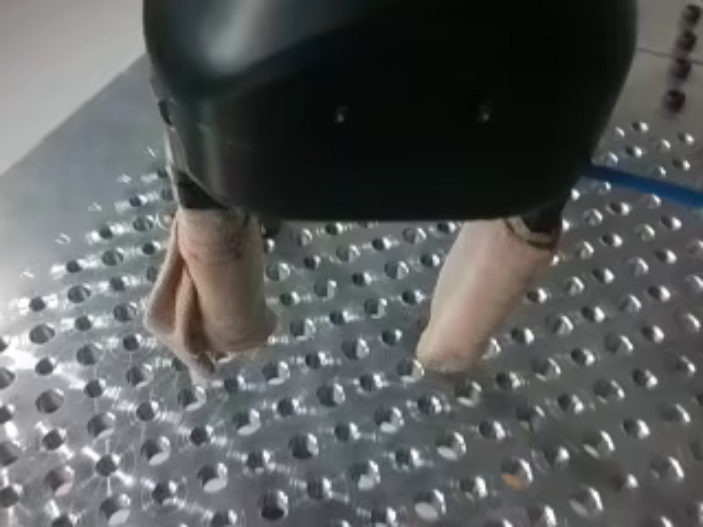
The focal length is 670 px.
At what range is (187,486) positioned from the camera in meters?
0.192

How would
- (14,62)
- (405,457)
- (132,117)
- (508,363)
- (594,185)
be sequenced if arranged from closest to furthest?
(405,457), (508,363), (594,185), (132,117), (14,62)

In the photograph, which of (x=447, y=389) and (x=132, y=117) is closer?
(x=447, y=389)

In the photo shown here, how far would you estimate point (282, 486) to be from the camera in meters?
0.193

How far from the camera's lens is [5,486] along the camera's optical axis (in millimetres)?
190

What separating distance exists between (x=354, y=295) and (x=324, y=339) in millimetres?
23

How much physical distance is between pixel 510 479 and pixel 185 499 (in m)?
0.095

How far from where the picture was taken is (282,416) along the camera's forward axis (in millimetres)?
209

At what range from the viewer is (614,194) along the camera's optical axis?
287mm

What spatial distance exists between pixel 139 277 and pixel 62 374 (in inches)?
1.82

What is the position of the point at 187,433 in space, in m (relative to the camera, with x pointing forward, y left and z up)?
(0.204, 0.051, -0.053)

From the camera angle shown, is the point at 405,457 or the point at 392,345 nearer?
the point at 405,457

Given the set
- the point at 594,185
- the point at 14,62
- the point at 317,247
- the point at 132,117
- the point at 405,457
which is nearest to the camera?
the point at 405,457

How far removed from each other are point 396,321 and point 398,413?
0.037 metres

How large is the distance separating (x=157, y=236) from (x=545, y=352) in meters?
0.152

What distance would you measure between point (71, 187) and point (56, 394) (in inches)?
4.03

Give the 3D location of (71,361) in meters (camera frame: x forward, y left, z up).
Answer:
(0.220, 0.094, -0.033)

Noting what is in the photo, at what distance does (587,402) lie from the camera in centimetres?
21.7

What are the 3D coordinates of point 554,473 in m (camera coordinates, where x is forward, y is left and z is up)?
(0.201, -0.060, -0.062)

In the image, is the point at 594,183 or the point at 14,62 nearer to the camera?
the point at 594,183

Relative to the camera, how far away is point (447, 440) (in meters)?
0.207

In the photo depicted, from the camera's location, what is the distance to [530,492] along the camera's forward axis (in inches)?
7.71

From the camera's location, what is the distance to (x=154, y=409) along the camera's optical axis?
20.9cm
